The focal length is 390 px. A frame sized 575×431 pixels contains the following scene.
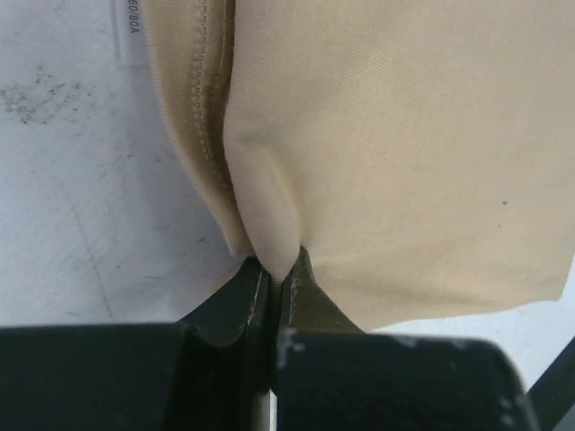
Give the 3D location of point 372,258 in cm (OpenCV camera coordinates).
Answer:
(3.7, 1.9, 16.8)

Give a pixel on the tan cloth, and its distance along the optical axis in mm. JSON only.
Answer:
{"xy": [405, 138], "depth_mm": 148}

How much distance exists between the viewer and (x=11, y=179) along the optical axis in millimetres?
109

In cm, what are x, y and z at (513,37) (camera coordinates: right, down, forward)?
(9.2, -7.2, 15.4)

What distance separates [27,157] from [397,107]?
121 mm

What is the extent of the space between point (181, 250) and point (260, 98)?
62 mm

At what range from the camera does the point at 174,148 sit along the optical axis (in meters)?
0.13

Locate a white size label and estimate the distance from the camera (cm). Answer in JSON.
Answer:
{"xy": [132, 11], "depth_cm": 10.7}

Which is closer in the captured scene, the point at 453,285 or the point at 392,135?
the point at 392,135

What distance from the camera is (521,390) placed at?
1.22 inches

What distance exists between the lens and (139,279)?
0.14m

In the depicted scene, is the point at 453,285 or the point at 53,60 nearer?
the point at 53,60

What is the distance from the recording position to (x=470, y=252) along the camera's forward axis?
0.645ft

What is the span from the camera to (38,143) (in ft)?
0.36

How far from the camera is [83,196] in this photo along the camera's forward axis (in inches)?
4.72

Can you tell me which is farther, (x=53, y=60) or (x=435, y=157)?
(x=435, y=157)

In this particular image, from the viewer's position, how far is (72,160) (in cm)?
11.5

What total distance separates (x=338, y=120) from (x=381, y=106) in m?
0.02

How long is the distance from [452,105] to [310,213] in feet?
0.24
